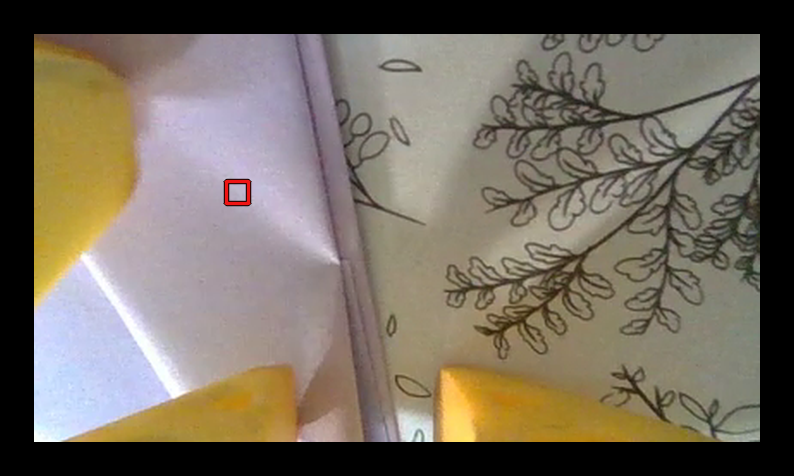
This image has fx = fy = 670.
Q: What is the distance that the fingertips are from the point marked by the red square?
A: around 0.034 m
